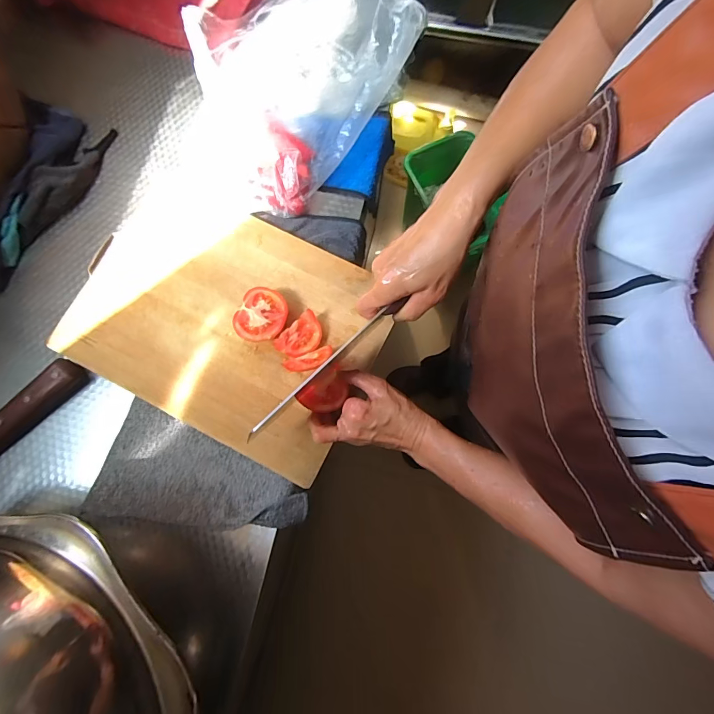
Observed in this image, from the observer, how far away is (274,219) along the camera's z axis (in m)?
0.509

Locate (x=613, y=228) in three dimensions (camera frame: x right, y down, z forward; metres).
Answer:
(0.123, -0.062, 0.194)

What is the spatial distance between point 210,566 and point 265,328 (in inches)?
14.08

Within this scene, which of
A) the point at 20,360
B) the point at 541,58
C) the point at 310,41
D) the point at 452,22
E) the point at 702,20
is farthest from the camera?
the point at 452,22

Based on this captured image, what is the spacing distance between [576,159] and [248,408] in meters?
0.378

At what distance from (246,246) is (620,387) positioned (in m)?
0.423

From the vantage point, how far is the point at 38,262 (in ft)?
1.631

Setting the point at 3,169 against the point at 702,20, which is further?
the point at 3,169

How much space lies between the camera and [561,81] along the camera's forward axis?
29.4 cm

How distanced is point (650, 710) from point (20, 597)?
6.155 feet

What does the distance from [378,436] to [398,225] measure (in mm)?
1174

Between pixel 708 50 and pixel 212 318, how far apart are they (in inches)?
17.57

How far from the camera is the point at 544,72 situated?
303mm

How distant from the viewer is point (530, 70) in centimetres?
31.1

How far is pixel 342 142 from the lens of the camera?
0.497m

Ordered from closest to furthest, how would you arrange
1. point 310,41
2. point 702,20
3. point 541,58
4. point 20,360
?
point 702,20 → point 541,58 → point 20,360 → point 310,41

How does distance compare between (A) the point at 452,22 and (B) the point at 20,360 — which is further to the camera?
(A) the point at 452,22

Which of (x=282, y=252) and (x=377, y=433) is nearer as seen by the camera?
(x=377, y=433)

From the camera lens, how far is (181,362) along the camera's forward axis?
457 mm

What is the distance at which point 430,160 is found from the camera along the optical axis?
3.477 feet

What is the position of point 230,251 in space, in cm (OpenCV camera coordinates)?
(-16.1, -13.3, 48.5)

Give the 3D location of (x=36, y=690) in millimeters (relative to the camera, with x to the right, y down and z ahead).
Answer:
(-255, 264, 302)

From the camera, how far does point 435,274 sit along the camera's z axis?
0.327m
